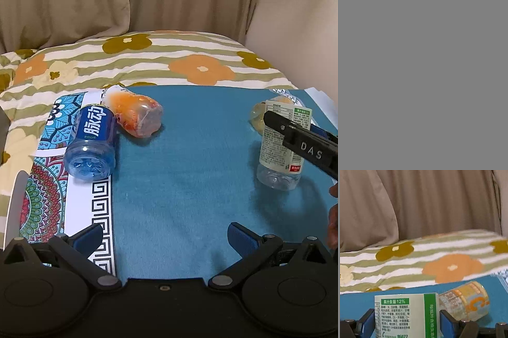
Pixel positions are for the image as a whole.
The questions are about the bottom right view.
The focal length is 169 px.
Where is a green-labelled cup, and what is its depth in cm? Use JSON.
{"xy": [406, 326], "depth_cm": 11.3}
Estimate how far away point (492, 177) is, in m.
1.050
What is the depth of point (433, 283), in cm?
70.9
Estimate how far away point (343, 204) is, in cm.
125.6
